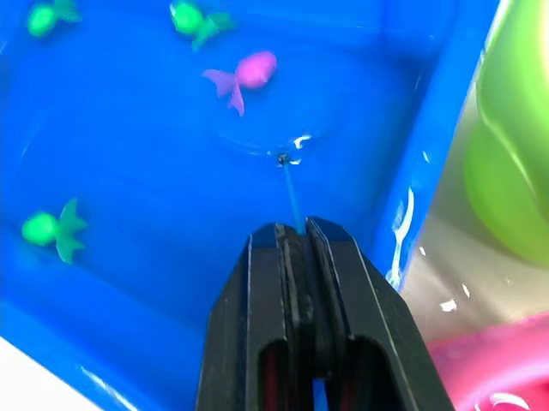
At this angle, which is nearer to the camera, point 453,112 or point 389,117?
point 453,112

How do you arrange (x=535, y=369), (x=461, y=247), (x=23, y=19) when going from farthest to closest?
1. (x=23, y=19)
2. (x=461, y=247)
3. (x=535, y=369)

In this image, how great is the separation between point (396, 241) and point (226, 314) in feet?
0.177

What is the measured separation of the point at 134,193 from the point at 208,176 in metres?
0.042

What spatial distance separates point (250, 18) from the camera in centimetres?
18.5

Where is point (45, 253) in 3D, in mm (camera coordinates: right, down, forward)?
(-118, 26, 171)

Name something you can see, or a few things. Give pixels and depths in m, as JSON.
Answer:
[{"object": "green fish", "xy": [52, 229], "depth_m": 0.168}, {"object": "pink fish", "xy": [249, 71], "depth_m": 0.176}]

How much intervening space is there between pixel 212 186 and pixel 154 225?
0.035 m

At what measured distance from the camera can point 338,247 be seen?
7.1cm

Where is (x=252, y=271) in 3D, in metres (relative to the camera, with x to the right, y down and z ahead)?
(-0.004, 0.013, 0.066)

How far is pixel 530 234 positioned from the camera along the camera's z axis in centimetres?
12.1

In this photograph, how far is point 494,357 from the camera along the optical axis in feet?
0.304

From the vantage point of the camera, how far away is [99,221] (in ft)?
0.570

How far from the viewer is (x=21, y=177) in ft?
0.635

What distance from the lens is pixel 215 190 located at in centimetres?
16.4

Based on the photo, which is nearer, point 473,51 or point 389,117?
point 473,51

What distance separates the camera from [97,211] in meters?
0.176
